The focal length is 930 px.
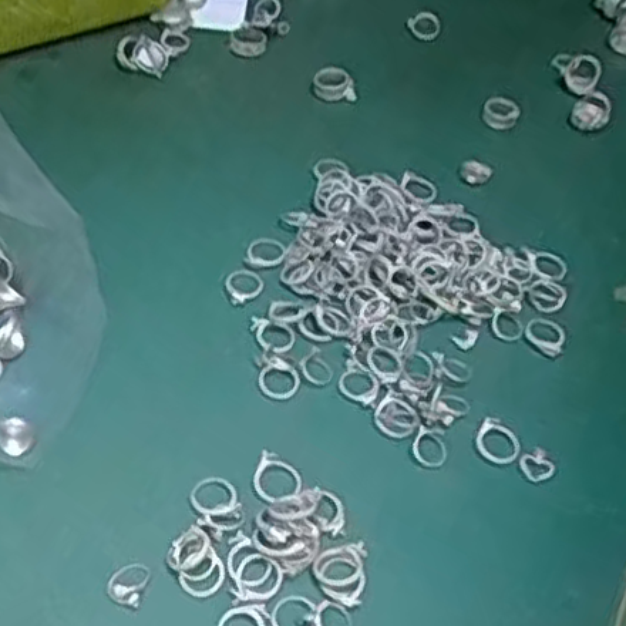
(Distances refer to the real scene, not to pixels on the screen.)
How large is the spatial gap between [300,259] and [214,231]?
7.3cm

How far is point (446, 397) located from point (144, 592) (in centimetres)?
18.6

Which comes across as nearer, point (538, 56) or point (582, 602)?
point (582, 602)

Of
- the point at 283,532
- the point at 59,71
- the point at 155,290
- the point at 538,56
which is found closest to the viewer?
the point at 283,532

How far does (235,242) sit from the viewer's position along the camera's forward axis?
22.98 inches

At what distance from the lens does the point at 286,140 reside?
66.4 cm

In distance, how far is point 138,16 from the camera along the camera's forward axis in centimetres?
72.6

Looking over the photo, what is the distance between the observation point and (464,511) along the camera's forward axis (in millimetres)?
462

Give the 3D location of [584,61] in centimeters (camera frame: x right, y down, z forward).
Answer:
(19.7, -18.4, 70.1)

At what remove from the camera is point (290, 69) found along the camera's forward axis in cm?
70.6

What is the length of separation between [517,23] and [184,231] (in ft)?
1.217

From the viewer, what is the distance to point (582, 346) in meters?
0.535

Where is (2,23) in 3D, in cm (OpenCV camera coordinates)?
(-22.8, -21.2, 67.0)

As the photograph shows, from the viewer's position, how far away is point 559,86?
2.323ft

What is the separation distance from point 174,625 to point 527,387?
227mm

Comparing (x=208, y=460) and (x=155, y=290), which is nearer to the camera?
(x=208, y=460)

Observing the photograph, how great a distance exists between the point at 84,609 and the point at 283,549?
92 millimetres

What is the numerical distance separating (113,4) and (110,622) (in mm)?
485

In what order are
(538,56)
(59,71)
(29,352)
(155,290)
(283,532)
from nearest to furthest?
(283,532) < (29,352) < (155,290) < (59,71) < (538,56)

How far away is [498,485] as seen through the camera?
472 millimetres

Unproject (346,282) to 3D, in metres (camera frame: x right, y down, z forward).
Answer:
(0.019, -0.018, 0.544)

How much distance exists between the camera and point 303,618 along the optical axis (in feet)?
1.353
